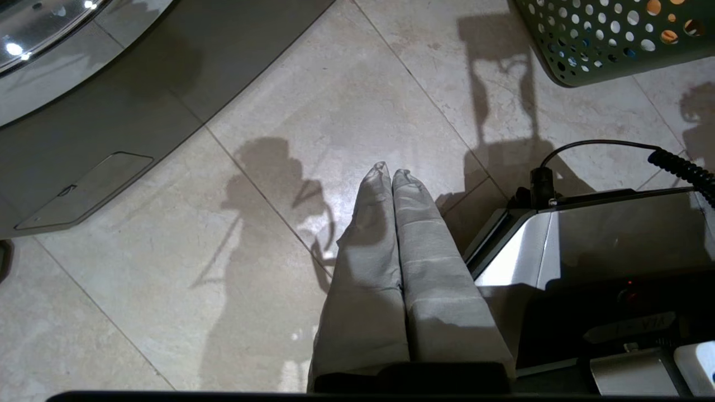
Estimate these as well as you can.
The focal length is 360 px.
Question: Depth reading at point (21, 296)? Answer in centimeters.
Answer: 58.7 centimeters, roughly.

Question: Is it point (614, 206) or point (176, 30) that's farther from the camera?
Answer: The farther one is point (614, 206).

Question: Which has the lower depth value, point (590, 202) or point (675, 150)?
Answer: Point (590, 202) is closer to the camera.

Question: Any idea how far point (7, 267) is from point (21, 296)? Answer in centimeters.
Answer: About 5.2 centimeters apart.

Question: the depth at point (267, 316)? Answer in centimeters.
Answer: 62.1 centimeters, roughly.

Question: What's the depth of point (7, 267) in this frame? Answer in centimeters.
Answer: I'd estimate 58.2 centimeters.

